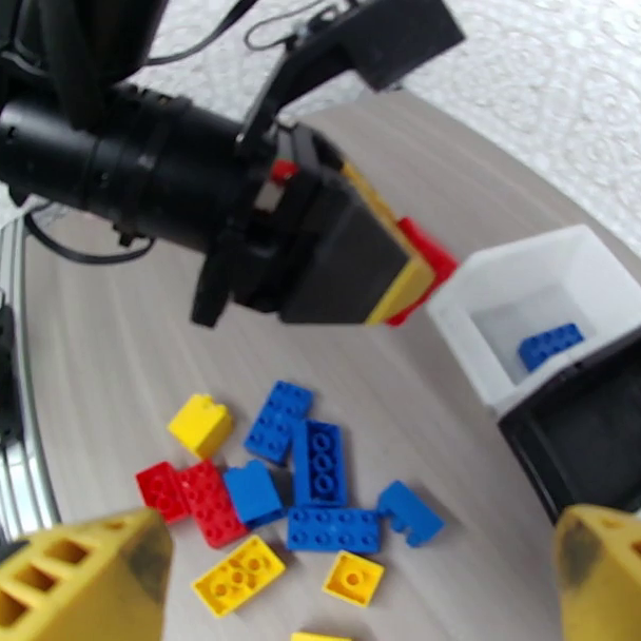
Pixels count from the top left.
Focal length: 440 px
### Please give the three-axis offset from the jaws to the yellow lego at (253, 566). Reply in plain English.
The yellow lego at (253, 566) is 8 centimetres left, 19 centimetres down and 10 centimetres forward.

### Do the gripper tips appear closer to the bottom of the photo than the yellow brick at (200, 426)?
Yes.

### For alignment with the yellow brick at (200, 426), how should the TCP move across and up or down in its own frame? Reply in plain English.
Aligning the claw with the yellow brick at (200, 426) in the gripper's frame takes 13 centimetres left and 13 centimetres down.

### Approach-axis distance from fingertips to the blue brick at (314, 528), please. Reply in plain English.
13 centimetres in the pointing direction.

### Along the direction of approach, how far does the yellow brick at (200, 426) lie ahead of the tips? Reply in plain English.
18 centimetres forward.

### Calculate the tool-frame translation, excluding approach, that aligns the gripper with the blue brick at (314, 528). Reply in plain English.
To center the blue brick at (314, 528) on the tool axis, the gripper moves 4 centimetres left and 17 centimetres down.

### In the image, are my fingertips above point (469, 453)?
No.

